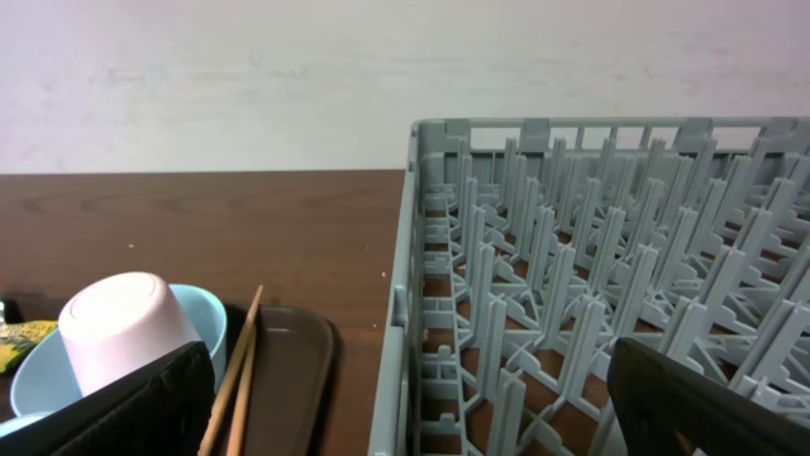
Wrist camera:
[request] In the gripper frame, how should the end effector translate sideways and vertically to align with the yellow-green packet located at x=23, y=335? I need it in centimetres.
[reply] left 29.6 and down 13.8
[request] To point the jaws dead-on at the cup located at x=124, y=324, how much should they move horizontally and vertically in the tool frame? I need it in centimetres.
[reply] left 15.6 and down 7.4
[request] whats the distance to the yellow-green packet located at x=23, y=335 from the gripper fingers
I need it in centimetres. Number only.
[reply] 37.3
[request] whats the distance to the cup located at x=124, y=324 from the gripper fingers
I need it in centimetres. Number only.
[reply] 20.6
